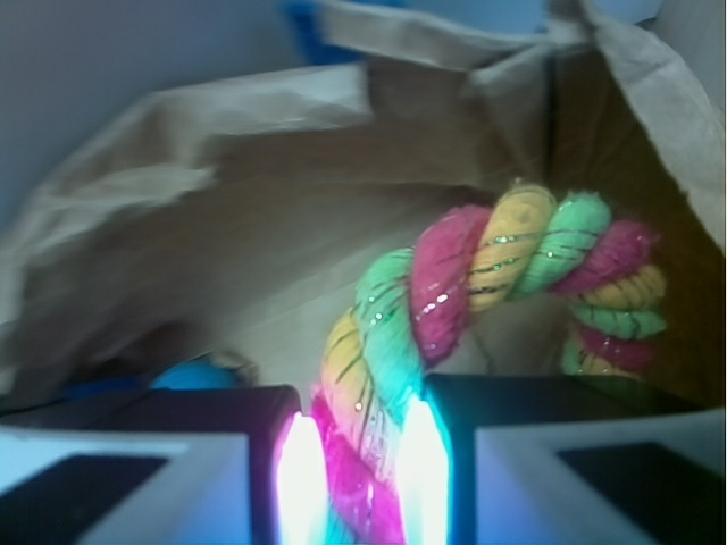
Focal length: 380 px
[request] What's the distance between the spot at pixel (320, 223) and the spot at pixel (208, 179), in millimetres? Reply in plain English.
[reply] A straight line from the spot at pixel (320, 223) to the spot at pixel (208, 179) would be 63 mm long.
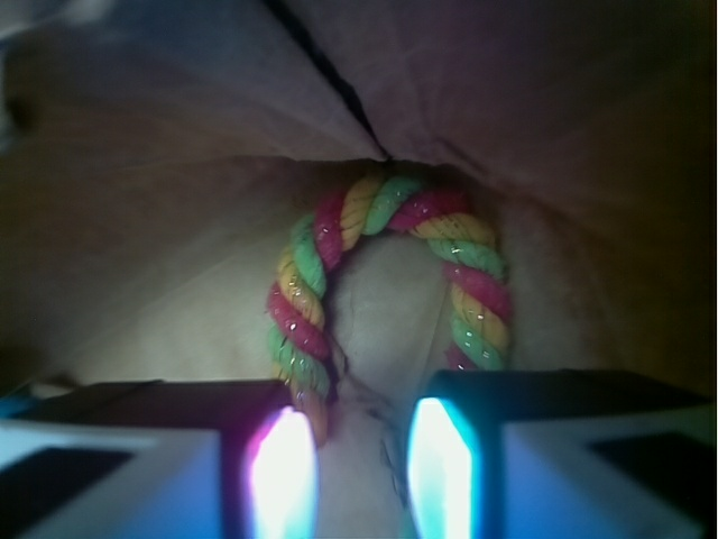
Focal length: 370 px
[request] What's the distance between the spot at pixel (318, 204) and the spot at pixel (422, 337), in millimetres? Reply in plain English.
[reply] A straight line from the spot at pixel (318, 204) to the spot at pixel (422, 337) would be 57 mm long.
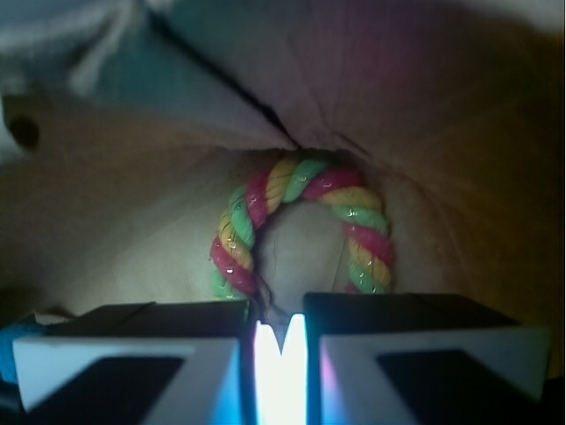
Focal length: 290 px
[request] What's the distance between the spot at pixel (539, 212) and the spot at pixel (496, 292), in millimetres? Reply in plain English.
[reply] A straight line from the spot at pixel (539, 212) to the spot at pixel (496, 292) would be 42 mm long.
